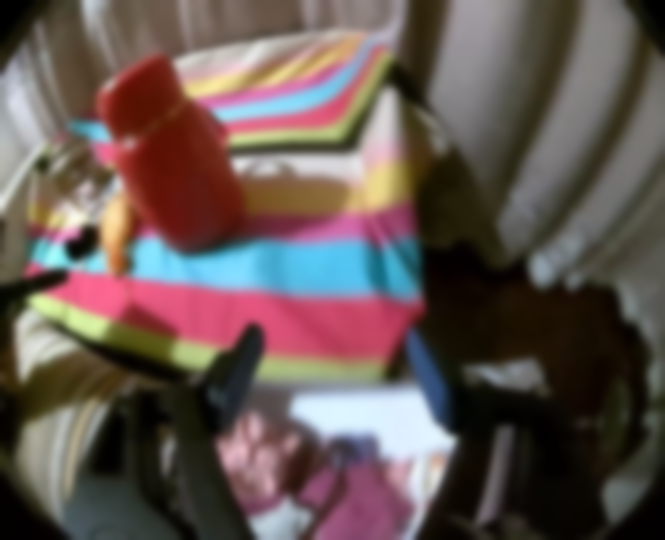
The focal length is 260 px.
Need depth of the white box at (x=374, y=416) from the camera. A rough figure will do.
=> About 22 centimeters.
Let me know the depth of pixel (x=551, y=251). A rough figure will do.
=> About 66 centimeters.
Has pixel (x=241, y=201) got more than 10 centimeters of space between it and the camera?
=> Yes.
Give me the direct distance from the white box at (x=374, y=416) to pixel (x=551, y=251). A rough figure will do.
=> About 86 centimeters.
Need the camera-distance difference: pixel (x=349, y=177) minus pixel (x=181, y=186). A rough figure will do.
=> About 13 centimeters.
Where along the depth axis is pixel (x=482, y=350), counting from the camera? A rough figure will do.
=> About 78 centimeters.
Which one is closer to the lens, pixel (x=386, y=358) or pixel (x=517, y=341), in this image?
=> Pixel (x=386, y=358).
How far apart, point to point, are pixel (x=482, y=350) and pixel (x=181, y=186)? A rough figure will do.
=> About 98 centimeters.
